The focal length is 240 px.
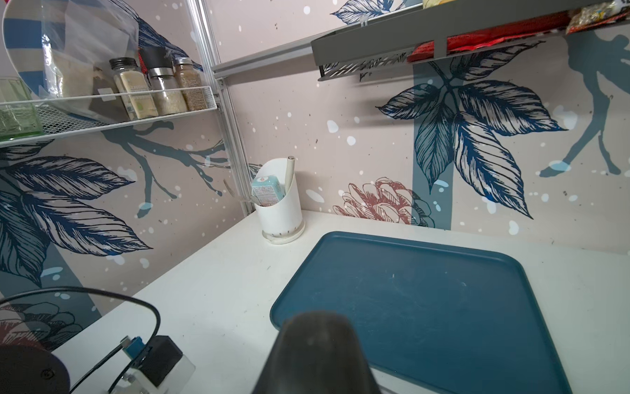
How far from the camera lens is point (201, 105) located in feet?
1.92

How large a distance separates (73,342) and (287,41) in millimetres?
716

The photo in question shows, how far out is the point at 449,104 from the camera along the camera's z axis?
47.7 centimetres

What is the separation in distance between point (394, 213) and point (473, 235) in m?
0.17

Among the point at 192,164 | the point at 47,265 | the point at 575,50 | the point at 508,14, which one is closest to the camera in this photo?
the point at 508,14

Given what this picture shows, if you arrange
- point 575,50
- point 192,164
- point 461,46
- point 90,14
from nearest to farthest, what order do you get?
point 461,46 → point 575,50 → point 90,14 → point 192,164

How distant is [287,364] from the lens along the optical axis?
0.233ft

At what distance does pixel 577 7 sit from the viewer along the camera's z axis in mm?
240

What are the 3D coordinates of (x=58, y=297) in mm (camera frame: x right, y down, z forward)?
(-513, 186, 474)

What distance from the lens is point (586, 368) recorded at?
0.894 ft

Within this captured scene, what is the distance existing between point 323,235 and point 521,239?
0.41 metres

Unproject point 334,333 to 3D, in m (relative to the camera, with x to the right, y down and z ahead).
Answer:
(0.007, 0.045, 0.084)

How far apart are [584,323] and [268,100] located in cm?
74.0

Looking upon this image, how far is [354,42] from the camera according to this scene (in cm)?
35.3

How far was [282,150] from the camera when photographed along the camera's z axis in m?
0.72

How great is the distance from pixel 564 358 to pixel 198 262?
664mm

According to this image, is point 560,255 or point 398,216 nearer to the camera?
point 560,255

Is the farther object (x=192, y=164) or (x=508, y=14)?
(x=192, y=164)

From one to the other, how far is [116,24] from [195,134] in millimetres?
274

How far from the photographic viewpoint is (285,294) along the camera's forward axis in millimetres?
438

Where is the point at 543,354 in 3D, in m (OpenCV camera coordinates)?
(0.278, 0.179, 0.287)

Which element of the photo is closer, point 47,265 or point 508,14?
point 508,14

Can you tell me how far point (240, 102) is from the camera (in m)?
0.72
